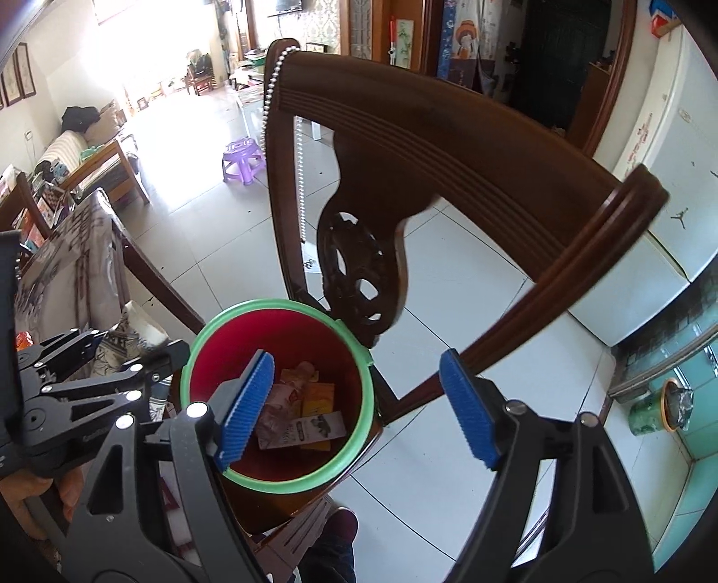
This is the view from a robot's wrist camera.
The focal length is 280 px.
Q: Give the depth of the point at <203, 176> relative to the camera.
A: around 168.3 cm
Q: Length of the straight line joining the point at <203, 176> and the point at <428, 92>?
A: around 201.7 cm
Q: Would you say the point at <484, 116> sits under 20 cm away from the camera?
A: yes
